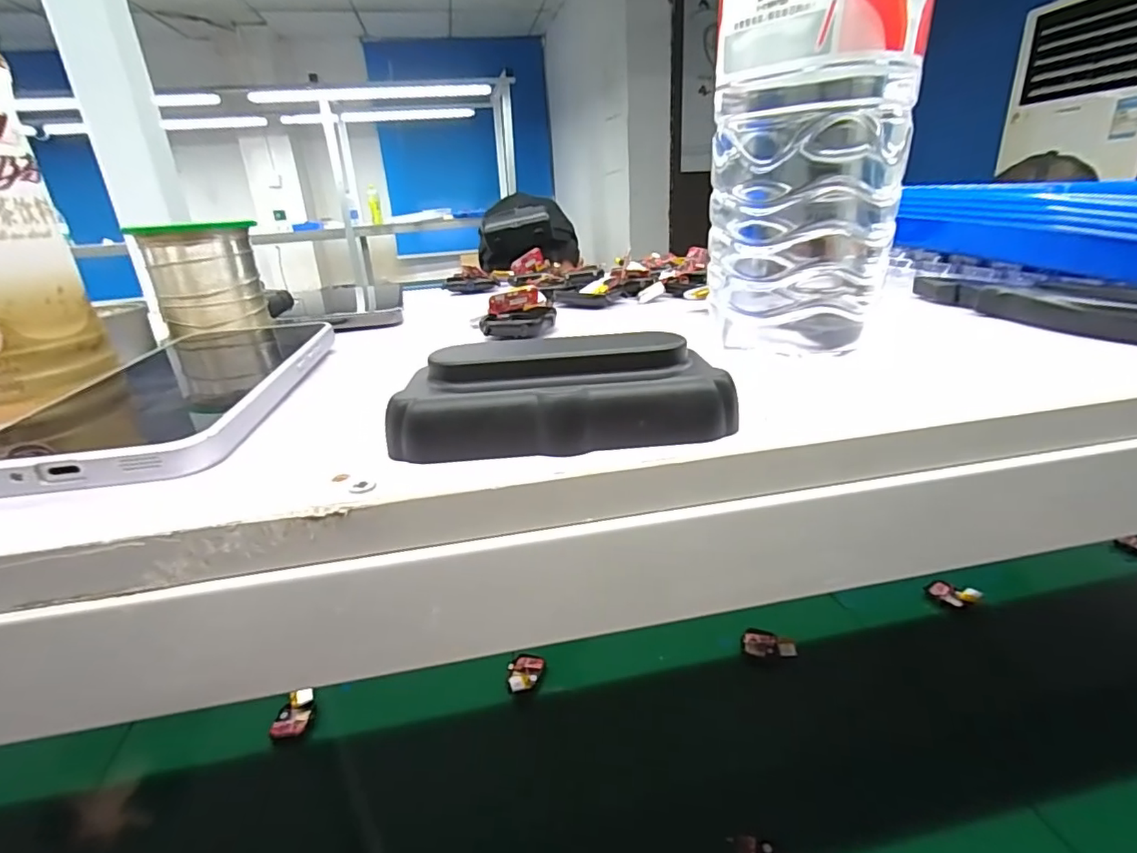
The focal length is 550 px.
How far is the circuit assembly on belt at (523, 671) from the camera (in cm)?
60.9
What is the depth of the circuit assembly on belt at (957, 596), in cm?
68.3
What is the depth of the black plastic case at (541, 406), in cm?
17.6
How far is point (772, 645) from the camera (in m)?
0.618
